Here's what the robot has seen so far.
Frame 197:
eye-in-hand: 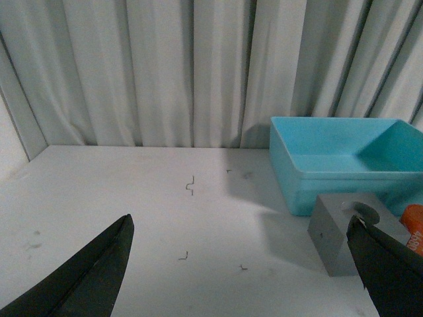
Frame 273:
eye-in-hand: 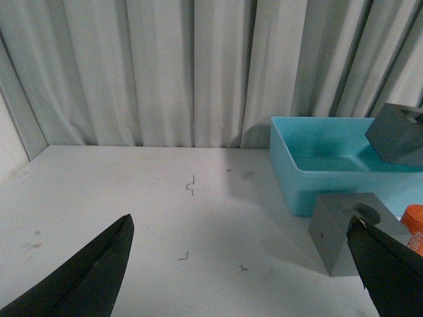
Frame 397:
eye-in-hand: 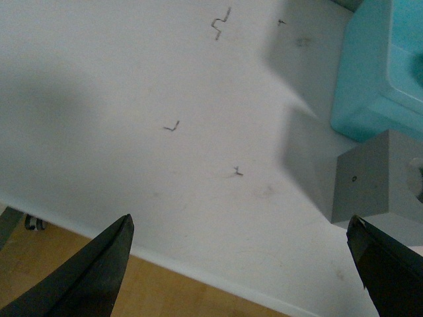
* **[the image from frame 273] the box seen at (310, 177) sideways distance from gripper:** 0.152 m right
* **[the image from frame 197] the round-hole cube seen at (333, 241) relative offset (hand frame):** 0.159 m right, 0.202 m down, 0.178 m forward
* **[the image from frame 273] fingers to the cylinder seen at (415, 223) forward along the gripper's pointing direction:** 0.191 m
